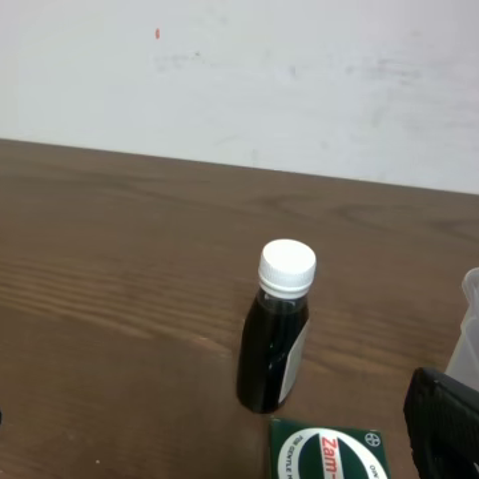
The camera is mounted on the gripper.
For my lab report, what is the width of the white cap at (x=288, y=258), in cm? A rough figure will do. My estimate is 3 centimeters.
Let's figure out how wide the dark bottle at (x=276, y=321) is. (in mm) It measures about 35 millimeters.
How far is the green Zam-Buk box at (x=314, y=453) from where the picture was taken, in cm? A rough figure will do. Roughly 23 centimeters.
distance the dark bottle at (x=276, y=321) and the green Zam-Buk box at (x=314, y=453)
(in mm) Close to 71 millimeters.
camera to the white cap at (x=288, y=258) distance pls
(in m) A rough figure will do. It's 0.23 meters away.
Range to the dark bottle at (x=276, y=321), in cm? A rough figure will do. Around 24 centimeters.
